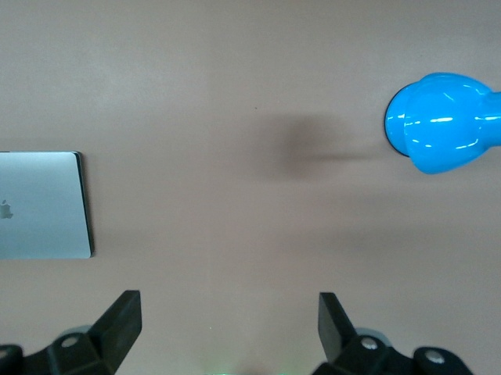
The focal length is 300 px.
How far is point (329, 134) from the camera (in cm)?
56.4
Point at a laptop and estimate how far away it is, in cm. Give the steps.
Position in the image: (44, 223)
Opposite edges: (46, 151), (46, 258)
Size in the image = 258 - 151 = 107 px
True size ≈ 21.2 cm
Distance = focal length × true size / size in the image = 300 × 21.2 / 107 = 59.4 cm
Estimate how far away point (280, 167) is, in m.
0.575
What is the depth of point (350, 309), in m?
0.643
